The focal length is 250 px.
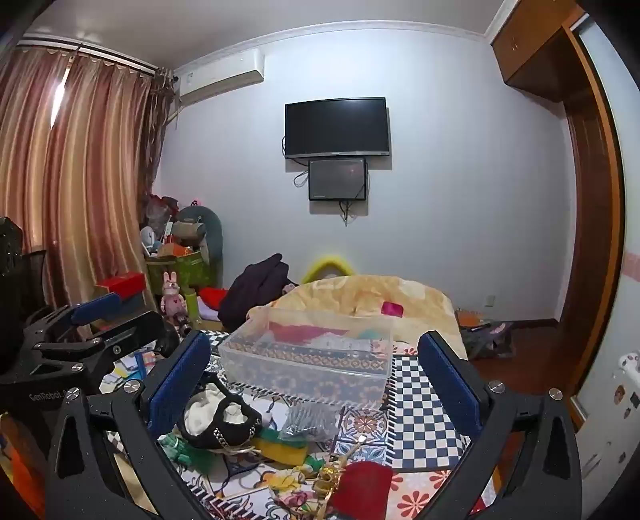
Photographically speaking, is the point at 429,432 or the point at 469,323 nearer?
the point at 429,432

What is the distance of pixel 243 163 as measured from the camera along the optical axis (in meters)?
1.787

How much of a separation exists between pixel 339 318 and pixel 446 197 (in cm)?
147.3

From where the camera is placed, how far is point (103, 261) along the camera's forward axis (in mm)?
1363

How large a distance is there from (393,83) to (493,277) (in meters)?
1.633

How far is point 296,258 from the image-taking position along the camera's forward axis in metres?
1.864

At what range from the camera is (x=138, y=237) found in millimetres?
1631

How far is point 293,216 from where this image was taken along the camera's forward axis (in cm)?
179.4

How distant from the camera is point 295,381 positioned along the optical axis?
1.070ft

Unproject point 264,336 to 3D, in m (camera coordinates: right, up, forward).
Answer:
(-0.099, -0.144, 0.486)

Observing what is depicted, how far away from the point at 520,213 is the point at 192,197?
271.1cm

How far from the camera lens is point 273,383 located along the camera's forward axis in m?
0.343

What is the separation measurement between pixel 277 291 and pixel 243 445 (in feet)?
2.977

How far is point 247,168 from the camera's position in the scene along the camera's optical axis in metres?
1.788

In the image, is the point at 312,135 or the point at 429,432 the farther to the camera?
the point at 312,135

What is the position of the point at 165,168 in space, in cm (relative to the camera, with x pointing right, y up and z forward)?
(-143.5, 94.4, 196.3)

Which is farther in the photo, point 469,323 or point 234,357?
point 469,323

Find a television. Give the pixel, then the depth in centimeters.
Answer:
(336, 127), 149.6 centimeters

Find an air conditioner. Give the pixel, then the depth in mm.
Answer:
(222,78), 1517 mm
